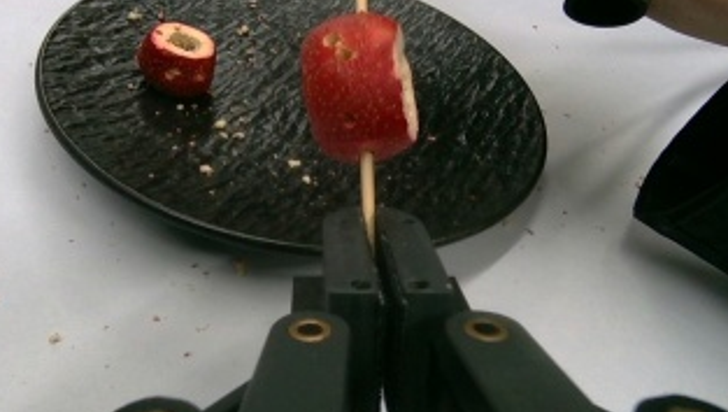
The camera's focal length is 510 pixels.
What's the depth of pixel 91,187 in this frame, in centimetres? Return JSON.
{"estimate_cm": 17.0}
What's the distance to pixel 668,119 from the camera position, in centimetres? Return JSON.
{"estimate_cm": 30.4}
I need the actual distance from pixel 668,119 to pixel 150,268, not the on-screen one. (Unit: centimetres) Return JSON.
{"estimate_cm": 29.1}
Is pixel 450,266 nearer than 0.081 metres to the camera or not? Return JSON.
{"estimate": false}
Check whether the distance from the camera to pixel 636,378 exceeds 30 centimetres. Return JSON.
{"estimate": false}
